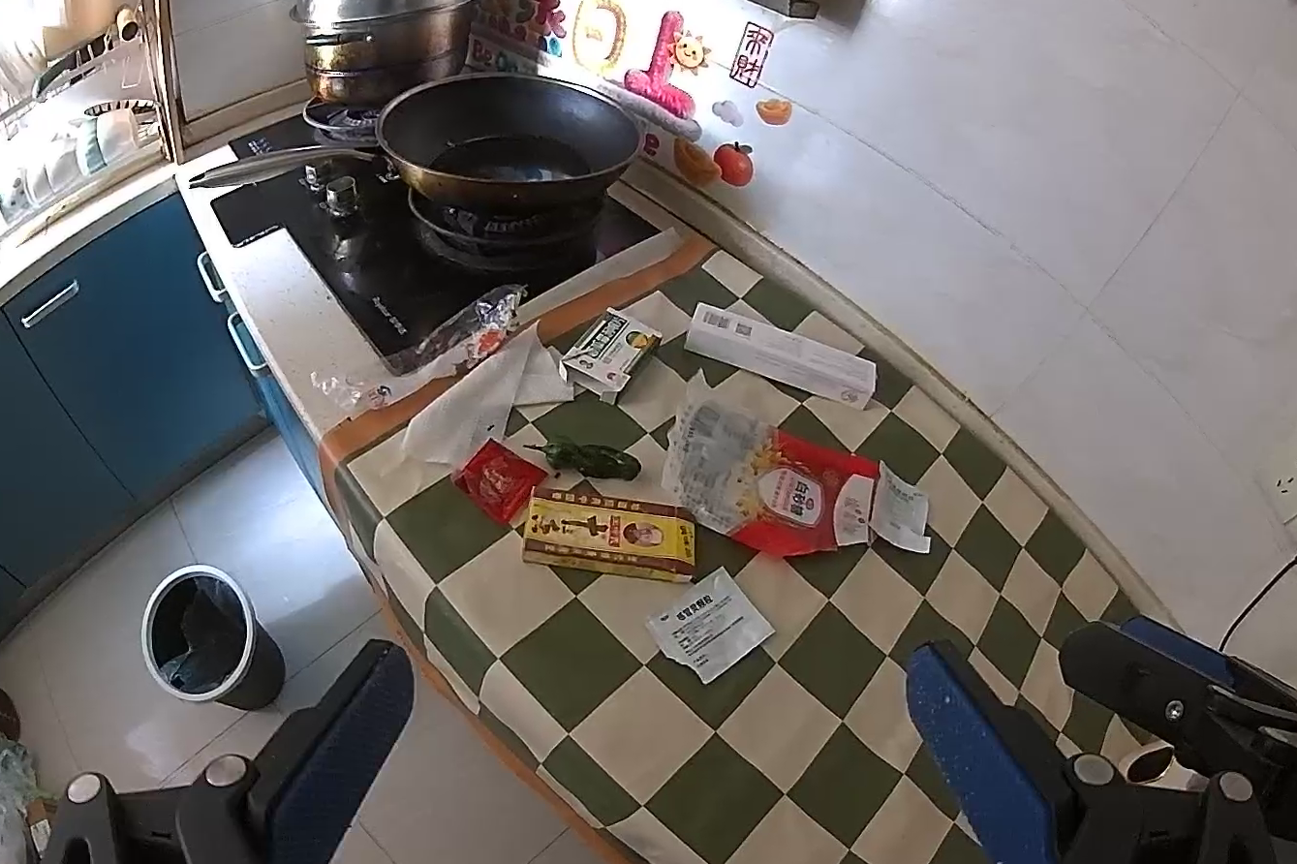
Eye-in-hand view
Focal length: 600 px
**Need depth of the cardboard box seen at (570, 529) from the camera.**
18.6 inches, roughly.

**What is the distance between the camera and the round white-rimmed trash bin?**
It's about 34.3 inches away.

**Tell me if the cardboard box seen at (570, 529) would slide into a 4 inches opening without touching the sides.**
Yes.

